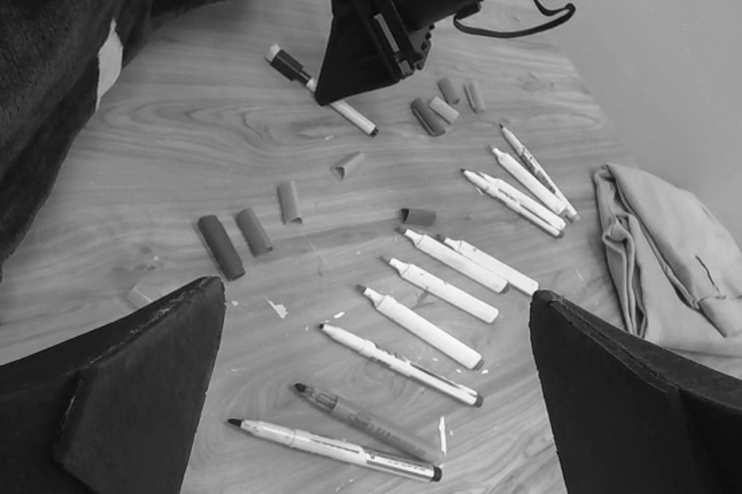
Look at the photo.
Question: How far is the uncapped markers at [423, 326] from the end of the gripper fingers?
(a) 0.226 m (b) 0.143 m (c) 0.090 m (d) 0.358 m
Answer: (a) 0.226 m

